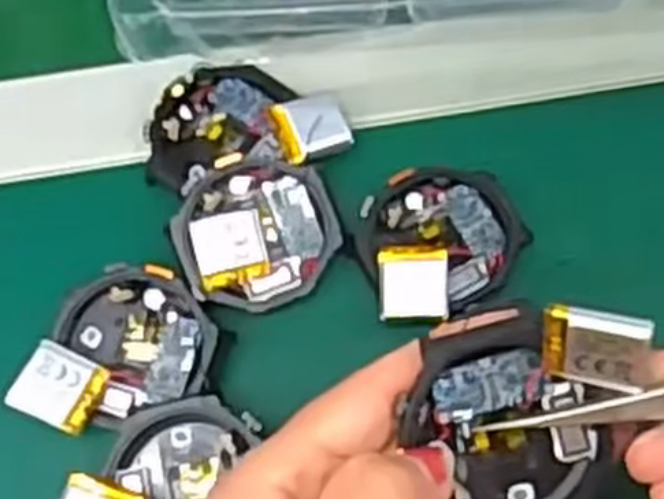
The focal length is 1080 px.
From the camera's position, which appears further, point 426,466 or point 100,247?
point 100,247

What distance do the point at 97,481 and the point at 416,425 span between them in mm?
110

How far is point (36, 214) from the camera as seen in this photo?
371mm

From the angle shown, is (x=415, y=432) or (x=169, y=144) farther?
(x=169, y=144)

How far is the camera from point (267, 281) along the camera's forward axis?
1.142 feet

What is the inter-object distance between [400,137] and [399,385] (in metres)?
0.137

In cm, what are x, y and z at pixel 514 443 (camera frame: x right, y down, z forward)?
(4.4, 4.7, 25.9)

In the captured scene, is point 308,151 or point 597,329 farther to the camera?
point 308,151

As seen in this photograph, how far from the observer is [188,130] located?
1.229ft

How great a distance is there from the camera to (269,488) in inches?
9.57

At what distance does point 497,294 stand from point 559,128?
0.068 metres

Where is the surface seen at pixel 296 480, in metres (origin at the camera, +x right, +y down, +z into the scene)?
(-0.007, 0.051, 0.244)

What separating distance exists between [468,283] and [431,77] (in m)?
0.080

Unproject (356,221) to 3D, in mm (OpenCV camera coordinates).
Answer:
(8, -9, 352)

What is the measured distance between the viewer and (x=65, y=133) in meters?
0.373

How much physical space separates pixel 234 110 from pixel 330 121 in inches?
1.47

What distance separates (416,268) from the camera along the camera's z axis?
0.337m

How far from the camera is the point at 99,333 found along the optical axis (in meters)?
0.351

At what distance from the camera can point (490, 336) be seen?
0.251 m

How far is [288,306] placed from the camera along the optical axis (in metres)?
0.349
